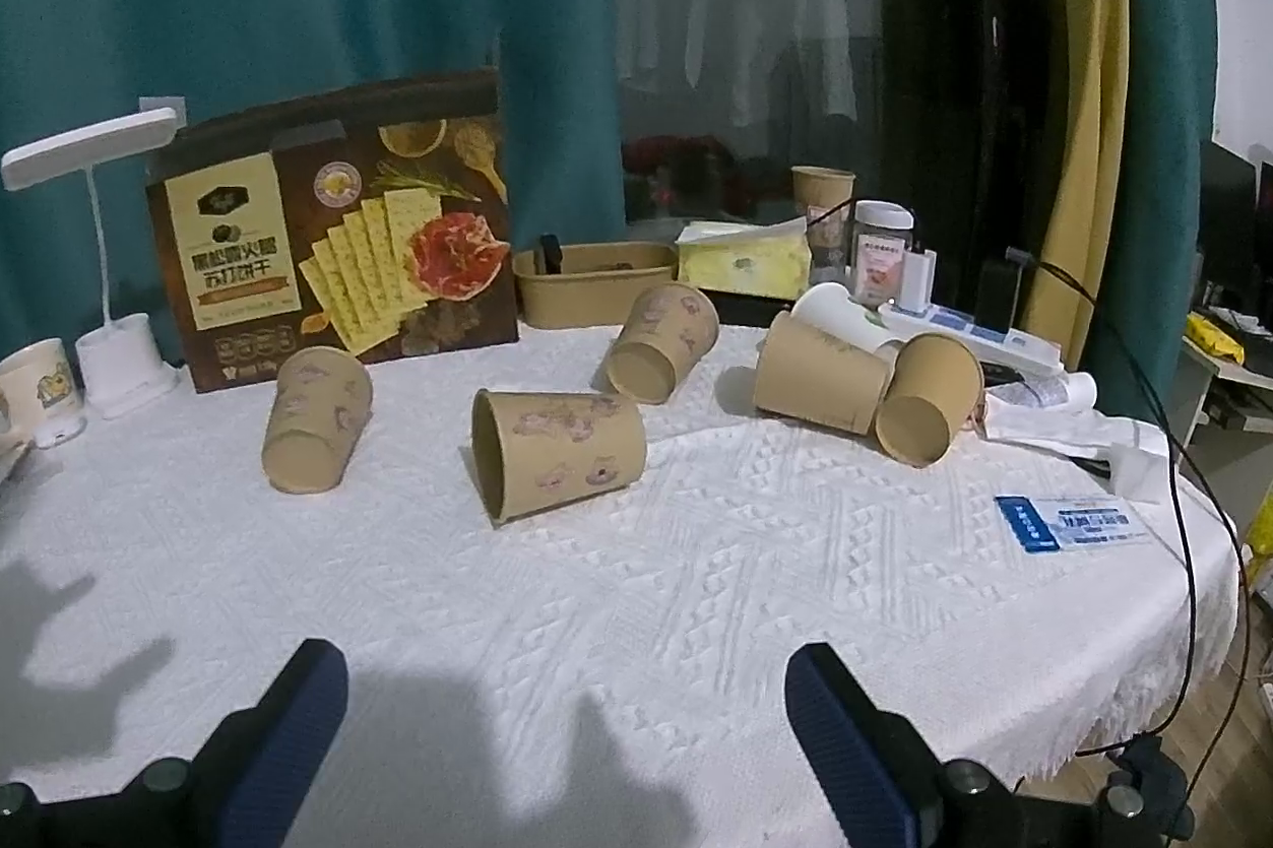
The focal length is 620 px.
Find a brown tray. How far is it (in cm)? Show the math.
Pixel: (600, 280)
Edge pixels: (518, 289), (672, 278)
Size in pixels = √((672 − 518)² + (289 − 278)²) = 154 px
True size ≈ 14.8 cm
Distance from the camera = focal length × true size ÷ size in pixels = 620 × 14.8 ÷ 154 = 59.6 cm
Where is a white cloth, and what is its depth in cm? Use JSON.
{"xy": [566, 776], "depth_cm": 21.5}
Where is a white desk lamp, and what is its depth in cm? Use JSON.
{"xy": [126, 373], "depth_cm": 52.9}
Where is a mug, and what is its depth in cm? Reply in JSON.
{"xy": [30, 386], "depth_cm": 45.9}
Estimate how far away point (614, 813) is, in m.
0.200
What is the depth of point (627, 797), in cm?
20.5
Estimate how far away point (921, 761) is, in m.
0.071
